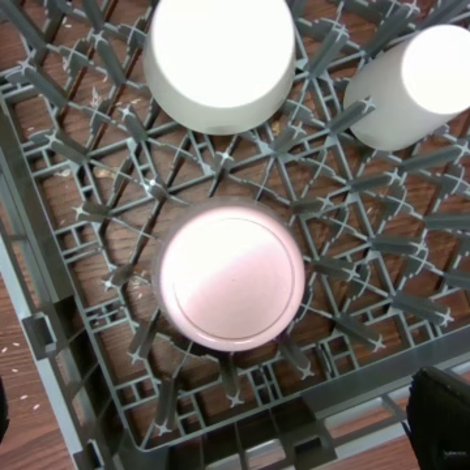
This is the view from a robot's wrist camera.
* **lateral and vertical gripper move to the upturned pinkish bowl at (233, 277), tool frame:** 0.7 inches to the right; 2.9 inches down
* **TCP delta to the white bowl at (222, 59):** 0.4 inches to the right; 2.3 inches up; 9.1 inches forward
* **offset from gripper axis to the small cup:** 5.1 inches to the right; 1.9 inches up
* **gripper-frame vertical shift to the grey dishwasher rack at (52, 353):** 4.8 inches down
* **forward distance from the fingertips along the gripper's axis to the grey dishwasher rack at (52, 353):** 6.1 inches
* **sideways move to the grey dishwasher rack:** 4.1 inches to the left
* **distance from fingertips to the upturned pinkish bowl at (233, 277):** 7.4 inches
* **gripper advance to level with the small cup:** 8.1 inches
